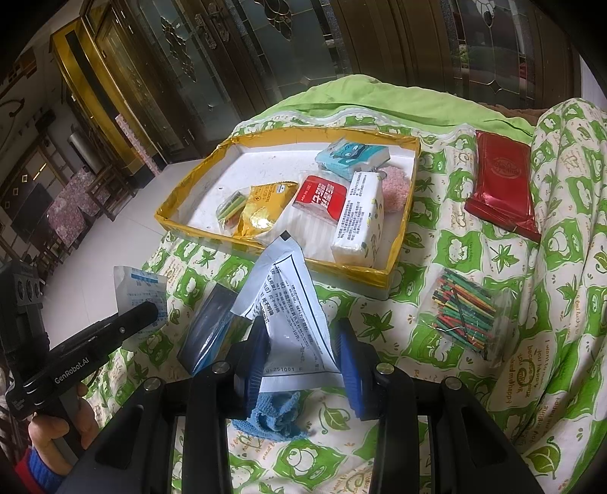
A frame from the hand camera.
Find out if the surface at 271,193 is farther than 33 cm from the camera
Nope
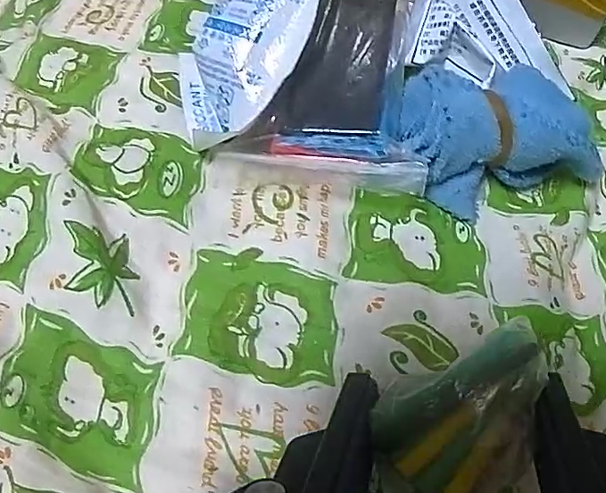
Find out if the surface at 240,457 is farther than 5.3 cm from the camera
Yep
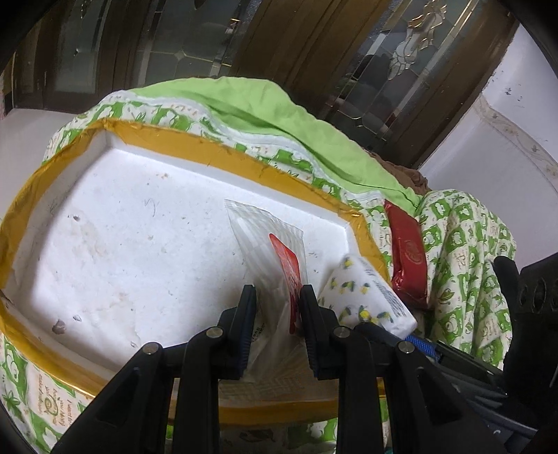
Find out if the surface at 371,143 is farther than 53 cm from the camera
Yep
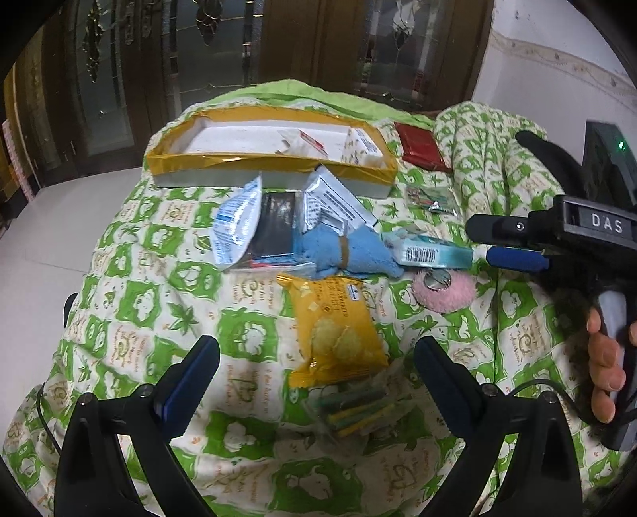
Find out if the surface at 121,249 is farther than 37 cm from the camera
Nope
